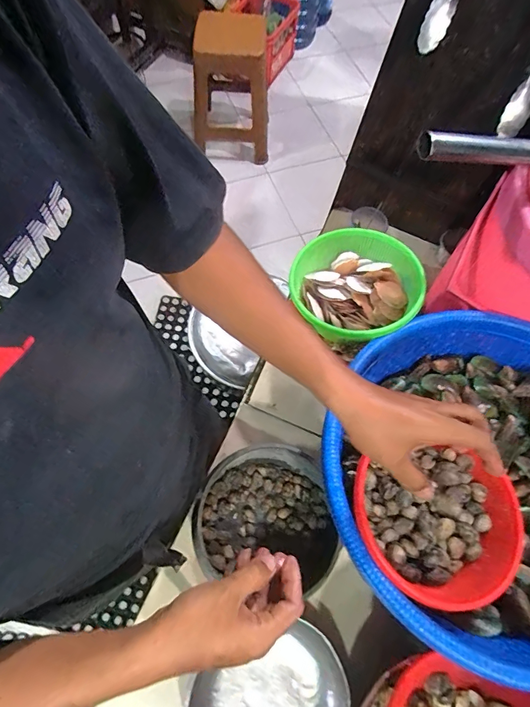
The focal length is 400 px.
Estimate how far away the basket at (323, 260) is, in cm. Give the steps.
Opposite edges: (288, 285), (426, 285)
Real span: about 24.0 cm
Span in the image = 426 - 288 = 138 px
Distance from the camera = focal length * real span / span in the image = 400 * 24.0 / 138 = 69.6 cm
